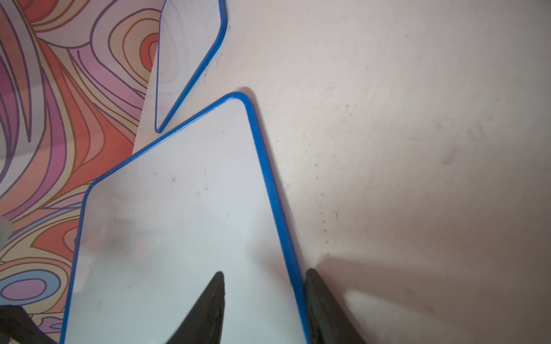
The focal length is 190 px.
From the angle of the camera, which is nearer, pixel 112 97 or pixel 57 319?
pixel 112 97

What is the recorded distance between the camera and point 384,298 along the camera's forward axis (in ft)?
0.259

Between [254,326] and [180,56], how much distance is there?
0.333 m

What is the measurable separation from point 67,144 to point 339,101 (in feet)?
1.990

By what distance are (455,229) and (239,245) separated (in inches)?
4.46

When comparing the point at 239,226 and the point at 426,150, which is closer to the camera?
the point at 426,150

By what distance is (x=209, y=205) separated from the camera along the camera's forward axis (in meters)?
0.159

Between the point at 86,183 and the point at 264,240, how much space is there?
0.580 meters

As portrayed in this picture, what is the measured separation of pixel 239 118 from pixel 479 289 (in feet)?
0.497

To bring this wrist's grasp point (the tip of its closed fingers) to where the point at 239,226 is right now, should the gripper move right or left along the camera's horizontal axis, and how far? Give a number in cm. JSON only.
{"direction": "left", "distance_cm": 2.0}

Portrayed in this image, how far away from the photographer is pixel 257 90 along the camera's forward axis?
15.1 centimetres

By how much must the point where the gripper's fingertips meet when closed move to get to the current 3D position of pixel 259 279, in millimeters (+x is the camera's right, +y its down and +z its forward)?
(-5, 15, 31)

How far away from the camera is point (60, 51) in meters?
0.397

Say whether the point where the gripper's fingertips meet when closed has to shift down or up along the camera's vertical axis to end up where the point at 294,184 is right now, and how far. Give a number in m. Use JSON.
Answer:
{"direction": "up", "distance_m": 0.044}

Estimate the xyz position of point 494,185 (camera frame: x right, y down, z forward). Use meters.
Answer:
(0.073, 0.004, 0.062)

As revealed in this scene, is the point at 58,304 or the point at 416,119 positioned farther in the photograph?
the point at 58,304

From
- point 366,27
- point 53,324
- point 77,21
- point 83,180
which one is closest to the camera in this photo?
point 366,27

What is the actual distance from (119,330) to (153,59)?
1.585ft

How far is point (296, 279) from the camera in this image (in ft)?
0.353

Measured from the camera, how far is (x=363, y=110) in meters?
0.093

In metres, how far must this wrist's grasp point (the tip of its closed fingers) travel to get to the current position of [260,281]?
0.035

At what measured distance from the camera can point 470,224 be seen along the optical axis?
0.065m

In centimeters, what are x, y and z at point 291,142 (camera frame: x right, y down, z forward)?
(1.6, -1.8, 12.2)

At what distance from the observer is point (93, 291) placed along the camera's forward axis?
0.259 meters

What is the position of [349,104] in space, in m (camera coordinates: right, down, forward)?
(0.042, -0.032, 0.099)

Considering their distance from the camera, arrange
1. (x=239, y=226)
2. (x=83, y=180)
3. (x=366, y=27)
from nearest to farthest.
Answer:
(x=366, y=27), (x=239, y=226), (x=83, y=180)

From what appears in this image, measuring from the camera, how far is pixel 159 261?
185 mm
